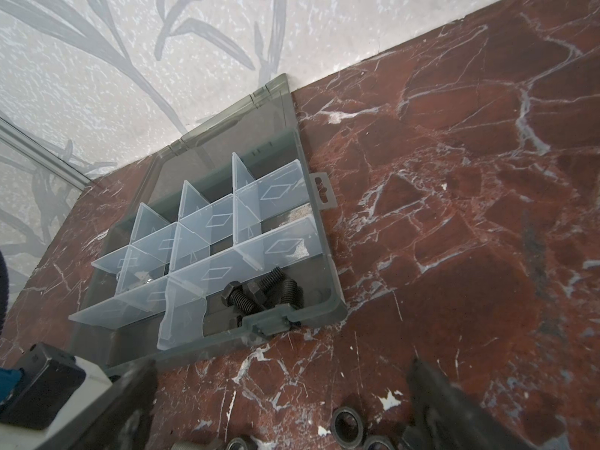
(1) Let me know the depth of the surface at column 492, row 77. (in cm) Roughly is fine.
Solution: Roughly 27 centimetres.
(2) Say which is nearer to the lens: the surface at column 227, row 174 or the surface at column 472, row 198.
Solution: The surface at column 472, row 198.
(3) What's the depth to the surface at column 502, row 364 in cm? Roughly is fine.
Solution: Roughly 16 centimetres.
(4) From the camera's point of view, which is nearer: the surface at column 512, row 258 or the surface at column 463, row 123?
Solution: The surface at column 512, row 258.
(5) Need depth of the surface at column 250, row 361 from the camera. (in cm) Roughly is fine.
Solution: Roughly 22 centimetres.
